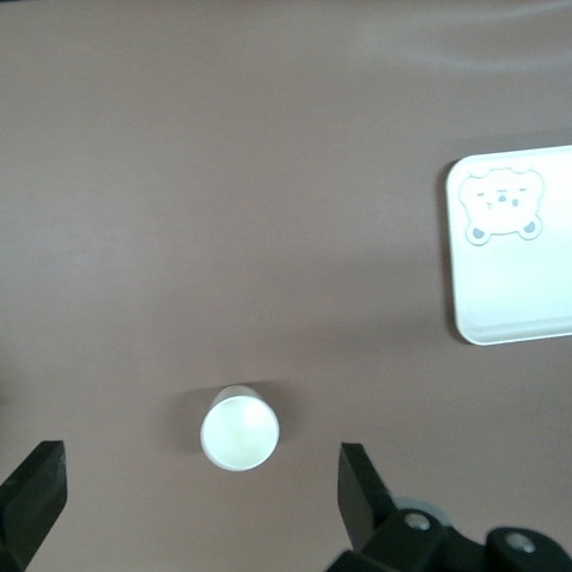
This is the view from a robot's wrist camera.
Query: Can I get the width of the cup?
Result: ~0.081 m.
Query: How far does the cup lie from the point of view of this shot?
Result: ~0.475 m.
